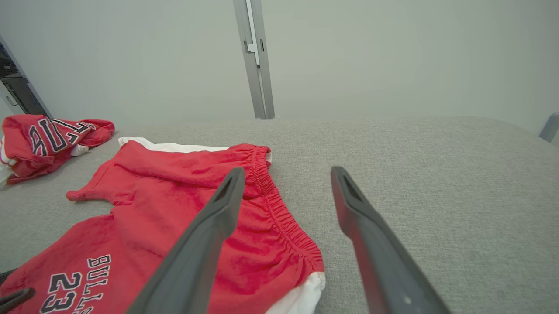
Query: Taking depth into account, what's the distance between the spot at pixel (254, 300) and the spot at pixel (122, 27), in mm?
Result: 922 millimetres
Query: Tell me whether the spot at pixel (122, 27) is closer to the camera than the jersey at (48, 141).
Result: Nope
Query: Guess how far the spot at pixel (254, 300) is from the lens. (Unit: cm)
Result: 15.1 centimetres
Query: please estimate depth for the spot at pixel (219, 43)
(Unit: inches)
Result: 27.3 inches
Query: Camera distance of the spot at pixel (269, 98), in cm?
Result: 77.1 centimetres
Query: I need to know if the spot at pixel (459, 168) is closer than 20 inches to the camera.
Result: Yep
